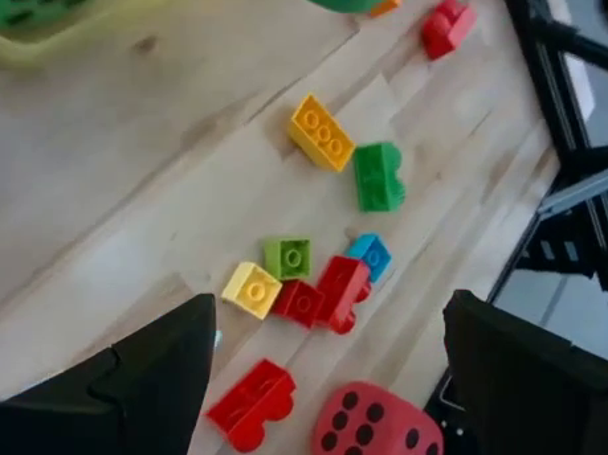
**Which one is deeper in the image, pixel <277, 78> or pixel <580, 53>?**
In this photo, of pixel <580, 53> and pixel <277, 78>, the more distant one is pixel <580, 53>.

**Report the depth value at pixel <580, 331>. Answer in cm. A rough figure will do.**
From where the picture was taken, pixel <580, 331> is about 263 centimetres away.

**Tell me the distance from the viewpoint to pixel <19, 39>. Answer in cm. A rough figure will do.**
The z-distance from the camera to pixel <19, 39> is 23 centimetres.

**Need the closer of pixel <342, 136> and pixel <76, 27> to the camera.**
Measured from the camera, the closer of pixel <342, 136> and pixel <76, 27> is pixel <76, 27>.

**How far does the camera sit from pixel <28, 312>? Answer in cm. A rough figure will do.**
Measured from the camera, pixel <28, 312> is 25 centimetres away.

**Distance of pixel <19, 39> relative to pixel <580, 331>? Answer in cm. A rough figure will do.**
The actual distance between pixel <580, 331> and pixel <19, 39> is close to 311 centimetres.

